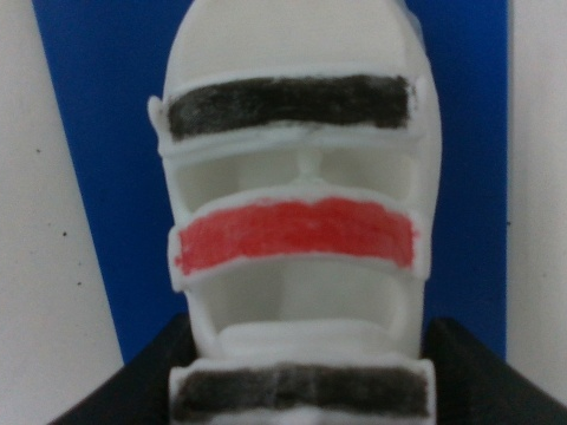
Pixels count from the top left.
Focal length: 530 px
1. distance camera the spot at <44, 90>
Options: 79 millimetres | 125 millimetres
125 millimetres
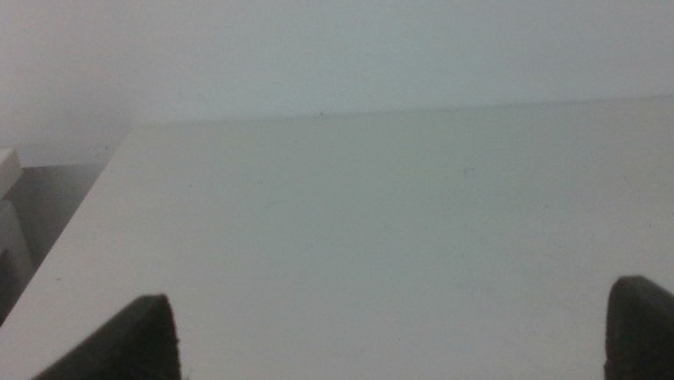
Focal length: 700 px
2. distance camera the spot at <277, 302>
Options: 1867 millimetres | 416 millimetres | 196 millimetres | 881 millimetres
416 millimetres
